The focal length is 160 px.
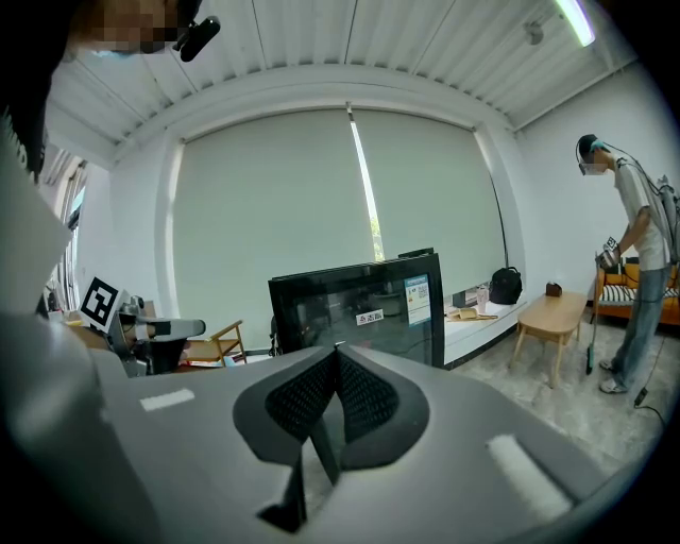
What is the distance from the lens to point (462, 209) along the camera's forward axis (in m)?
1.482

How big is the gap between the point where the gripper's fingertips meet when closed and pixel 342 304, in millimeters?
253

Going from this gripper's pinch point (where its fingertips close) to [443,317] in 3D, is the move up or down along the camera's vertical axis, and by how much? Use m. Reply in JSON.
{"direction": "down", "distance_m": 0.086}

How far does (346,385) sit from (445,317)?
1988 mm

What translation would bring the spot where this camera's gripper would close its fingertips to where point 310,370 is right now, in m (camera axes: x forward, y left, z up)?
(-0.028, 0.009, -0.002)

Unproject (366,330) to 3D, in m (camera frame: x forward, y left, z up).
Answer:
(0.372, -0.064, -0.149)

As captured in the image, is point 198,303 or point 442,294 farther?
point 198,303

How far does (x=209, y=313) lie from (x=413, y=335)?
1.604 metres

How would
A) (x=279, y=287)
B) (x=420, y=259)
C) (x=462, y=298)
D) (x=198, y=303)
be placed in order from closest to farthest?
(x=279, y=287), (x=420, y=259), (x=198, y=303), (x=462, y=298)

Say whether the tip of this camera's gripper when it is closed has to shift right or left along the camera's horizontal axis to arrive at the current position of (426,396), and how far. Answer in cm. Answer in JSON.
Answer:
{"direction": "right", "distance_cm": 4.2}

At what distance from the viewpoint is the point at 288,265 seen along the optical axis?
49.26 inches

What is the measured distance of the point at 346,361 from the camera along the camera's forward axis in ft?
0.301

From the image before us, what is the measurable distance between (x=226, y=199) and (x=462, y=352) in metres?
2.758

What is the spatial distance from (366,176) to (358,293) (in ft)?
4.319

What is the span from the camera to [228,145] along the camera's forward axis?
119.2cm

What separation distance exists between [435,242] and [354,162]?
1.082m

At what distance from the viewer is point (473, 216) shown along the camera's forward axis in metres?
1.507

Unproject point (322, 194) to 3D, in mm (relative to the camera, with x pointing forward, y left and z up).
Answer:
(1266, 141, 625)

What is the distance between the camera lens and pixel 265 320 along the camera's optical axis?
4.095ft

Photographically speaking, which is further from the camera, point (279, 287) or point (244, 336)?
point (244, 336)

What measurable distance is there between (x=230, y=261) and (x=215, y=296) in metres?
0.350

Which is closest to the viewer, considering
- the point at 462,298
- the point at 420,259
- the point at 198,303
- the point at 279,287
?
the point at 279,287

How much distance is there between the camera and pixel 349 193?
1290 mm

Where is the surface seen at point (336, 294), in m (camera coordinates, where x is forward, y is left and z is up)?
(0.354, 0.007, -0.056)

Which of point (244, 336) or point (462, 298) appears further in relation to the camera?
point (462, 298)

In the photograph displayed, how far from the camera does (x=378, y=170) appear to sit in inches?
52.80

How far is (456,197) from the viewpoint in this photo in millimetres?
1469
